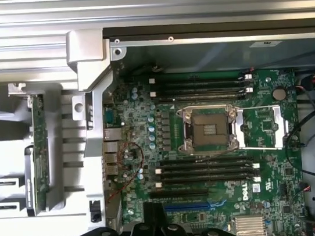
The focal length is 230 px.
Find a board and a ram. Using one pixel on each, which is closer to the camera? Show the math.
Board: at (135, 126), depth: about 36.1 cm
Ram: at (38, 148), depth: about 30.8 cm
Compare the depths: 30.8 < 36.1
Closer to the camera: ram
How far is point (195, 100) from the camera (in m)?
0.361
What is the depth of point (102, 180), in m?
0.207
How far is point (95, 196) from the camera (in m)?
0.206
